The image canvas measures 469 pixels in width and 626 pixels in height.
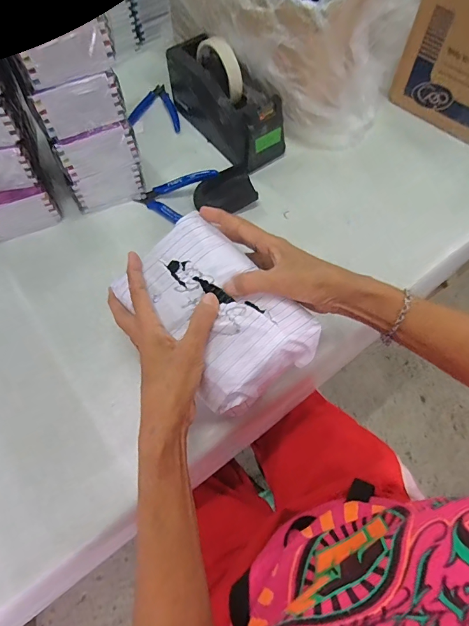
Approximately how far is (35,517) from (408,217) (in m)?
0.548

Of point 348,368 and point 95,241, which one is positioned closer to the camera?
point 95,241

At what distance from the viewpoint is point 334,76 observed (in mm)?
531

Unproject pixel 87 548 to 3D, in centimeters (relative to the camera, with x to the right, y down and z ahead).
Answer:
(-13.9, 22.2, 36.2)

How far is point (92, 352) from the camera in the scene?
1.463 feet

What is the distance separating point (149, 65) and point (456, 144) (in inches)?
20.37

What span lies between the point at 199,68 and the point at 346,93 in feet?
0.697

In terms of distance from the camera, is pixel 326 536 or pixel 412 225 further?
pixel 412 225

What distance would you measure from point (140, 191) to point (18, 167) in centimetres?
15.1

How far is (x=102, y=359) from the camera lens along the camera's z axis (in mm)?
444

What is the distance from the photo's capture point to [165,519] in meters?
0.290

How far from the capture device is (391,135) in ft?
1.890

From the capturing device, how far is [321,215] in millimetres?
518

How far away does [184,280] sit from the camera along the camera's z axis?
362 millimetres

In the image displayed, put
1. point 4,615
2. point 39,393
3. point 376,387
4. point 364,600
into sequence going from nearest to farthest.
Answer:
point 364,600, point 4,615, point 39,393, point 376,387

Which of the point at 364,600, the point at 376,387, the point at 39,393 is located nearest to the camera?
the point at 364,600

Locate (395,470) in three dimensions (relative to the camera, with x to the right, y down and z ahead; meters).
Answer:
(0.222, 0.217, 0.529)

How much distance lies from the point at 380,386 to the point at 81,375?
3.300ft

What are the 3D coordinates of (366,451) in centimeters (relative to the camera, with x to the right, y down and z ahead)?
(18.1, 18.9, 52.7)

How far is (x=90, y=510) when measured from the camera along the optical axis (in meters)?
0.375

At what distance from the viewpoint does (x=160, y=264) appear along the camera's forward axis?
37.4cm

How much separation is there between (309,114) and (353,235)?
19.6 centimetres

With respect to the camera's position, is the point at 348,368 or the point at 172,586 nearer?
the point at 172,586
